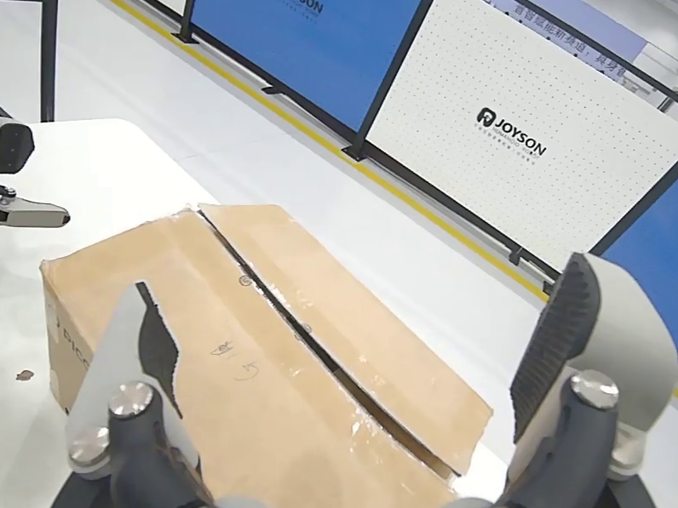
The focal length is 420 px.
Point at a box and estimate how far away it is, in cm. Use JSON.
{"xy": [314, 408], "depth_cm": 28.3}
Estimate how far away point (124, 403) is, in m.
0.08
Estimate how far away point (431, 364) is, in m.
0.38
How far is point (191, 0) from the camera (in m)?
2.50
